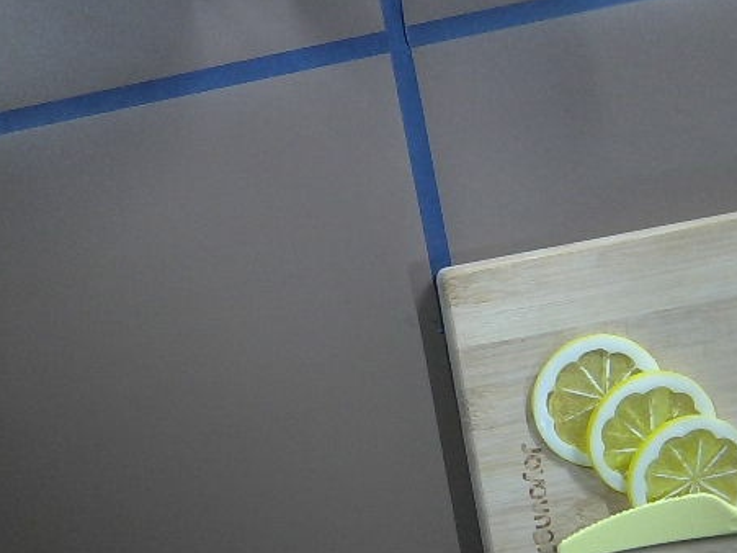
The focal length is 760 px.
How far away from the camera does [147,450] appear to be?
345 millimetres

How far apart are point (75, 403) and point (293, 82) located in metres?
0.178

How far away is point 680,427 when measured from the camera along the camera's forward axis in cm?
33.2

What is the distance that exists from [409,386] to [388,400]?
0.012 meters

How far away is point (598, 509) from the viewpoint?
0.341 metres

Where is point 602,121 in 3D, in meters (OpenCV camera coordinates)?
(0.105, -0.069, 0.353)

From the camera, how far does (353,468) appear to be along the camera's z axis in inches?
13.77

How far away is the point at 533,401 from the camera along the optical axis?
337 millimetres

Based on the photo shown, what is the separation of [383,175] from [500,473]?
14.4cm

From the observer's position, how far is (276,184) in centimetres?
34.7

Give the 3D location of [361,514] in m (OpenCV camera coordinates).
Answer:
(-0.003, 0.111, 0.350)

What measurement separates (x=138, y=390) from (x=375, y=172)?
0.148 meters

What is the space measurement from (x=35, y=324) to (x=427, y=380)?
18.3 centimetres

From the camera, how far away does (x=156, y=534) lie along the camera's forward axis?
1.131ft

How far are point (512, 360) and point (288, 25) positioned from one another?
0.591ft

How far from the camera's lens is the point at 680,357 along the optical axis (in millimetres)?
341

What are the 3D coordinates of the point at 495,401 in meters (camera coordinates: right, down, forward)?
(0.056, 0.056, 0.339)

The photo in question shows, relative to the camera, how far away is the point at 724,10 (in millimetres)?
354
